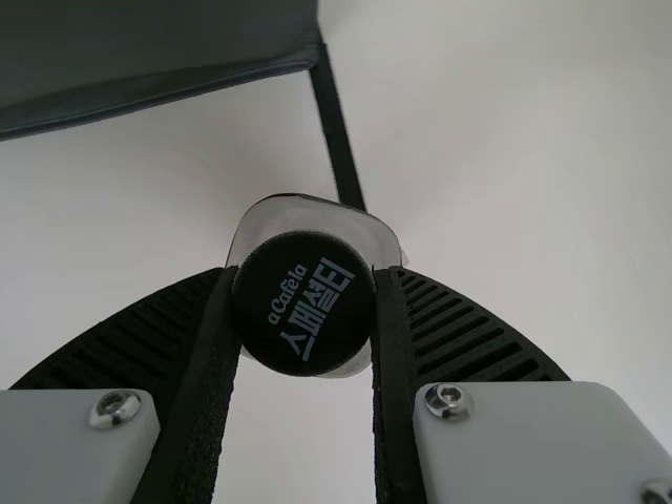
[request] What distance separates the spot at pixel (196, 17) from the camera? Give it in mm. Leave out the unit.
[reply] 231
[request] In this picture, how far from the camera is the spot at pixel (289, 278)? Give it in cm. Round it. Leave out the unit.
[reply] 11
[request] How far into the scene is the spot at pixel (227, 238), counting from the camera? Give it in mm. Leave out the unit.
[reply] 312
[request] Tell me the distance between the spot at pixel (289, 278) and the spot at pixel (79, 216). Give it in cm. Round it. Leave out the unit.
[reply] 27
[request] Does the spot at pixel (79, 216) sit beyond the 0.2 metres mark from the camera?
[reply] yes
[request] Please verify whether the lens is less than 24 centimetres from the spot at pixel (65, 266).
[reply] no
